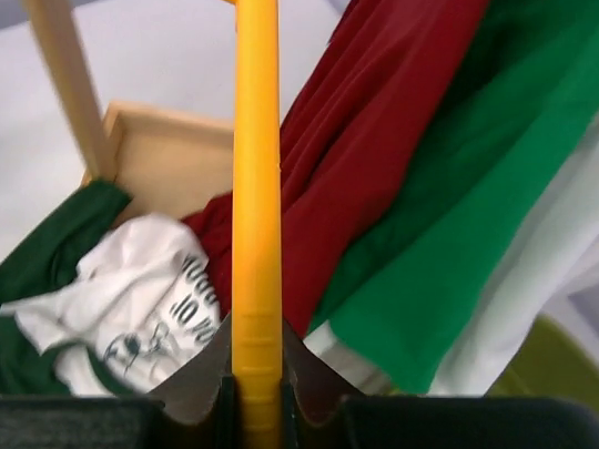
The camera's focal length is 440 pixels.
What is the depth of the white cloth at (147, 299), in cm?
51.0
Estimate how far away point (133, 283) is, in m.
0.472
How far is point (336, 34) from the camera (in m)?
0.389
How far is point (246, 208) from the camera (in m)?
0.092
